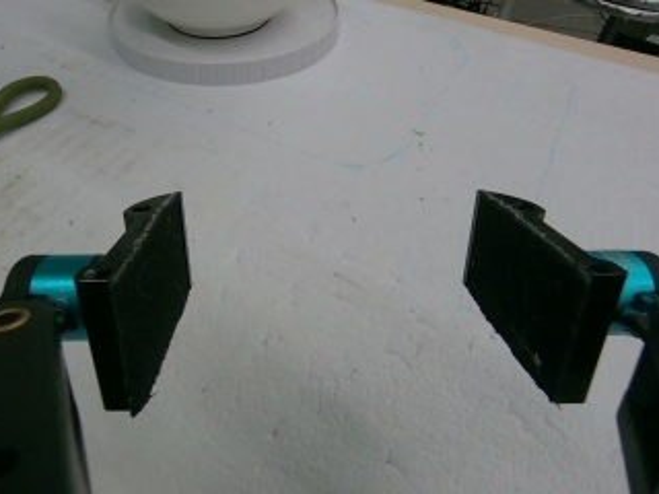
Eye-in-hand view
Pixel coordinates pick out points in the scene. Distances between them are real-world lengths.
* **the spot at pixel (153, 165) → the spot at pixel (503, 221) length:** 18.2 centimeters.
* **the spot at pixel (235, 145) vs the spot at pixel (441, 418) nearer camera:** The spot at pixel (441, 418).
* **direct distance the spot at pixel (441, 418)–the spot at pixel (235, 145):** 16.7 centimeters.
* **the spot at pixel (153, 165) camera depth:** 22.4 centimeters.
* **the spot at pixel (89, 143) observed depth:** 23.3 centimeters.
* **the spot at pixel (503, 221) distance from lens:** 10.0 centimeters.
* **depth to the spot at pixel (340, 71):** 29.5 centimeters.
